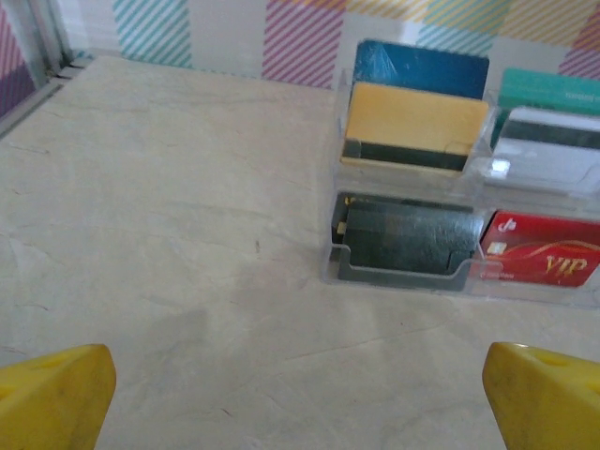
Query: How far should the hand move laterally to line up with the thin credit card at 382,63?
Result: Right by 2.2in
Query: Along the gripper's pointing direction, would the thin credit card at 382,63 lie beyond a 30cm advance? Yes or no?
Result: No
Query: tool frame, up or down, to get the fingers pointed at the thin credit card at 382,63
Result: Up
